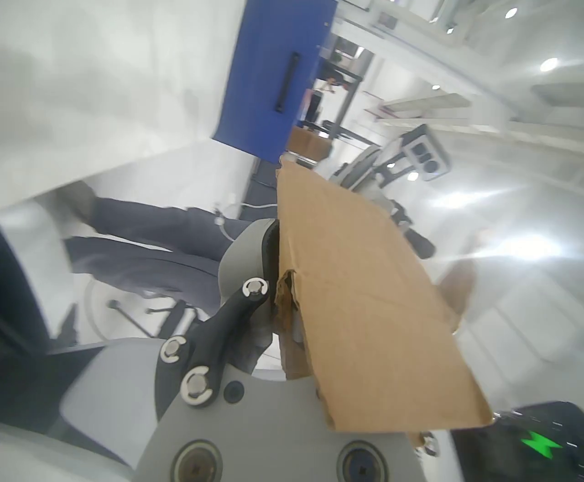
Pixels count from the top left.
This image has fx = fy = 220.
From the camera's viewpoint, the closer of the point at (497,42) and the point at (95,291) is the point at (95,291).
From the camera's viewpoint, the closer of the point at (191,133) and the point at (462,170) is the point at (191,133).
From the camera's viewpoint, the closer of the point at (491,368) and the point at (468,218) is the point at (491,368).
